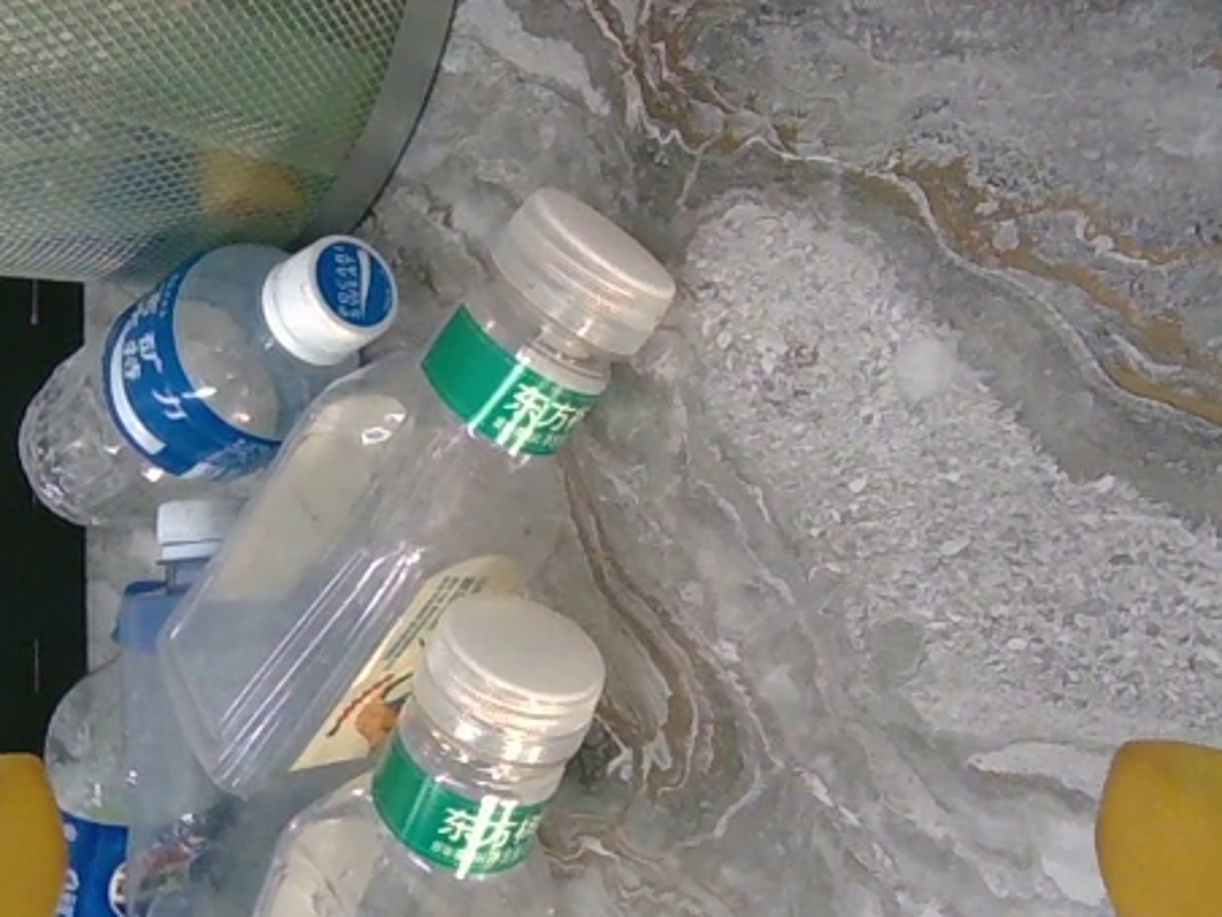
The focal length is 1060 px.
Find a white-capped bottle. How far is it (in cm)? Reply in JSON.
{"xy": [409, 899], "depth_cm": 22.8}
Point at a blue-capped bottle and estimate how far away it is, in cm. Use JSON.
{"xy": [193, 393], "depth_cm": 28.8}
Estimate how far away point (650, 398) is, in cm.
25.1
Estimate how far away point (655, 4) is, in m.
0.257
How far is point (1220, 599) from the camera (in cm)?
16.8
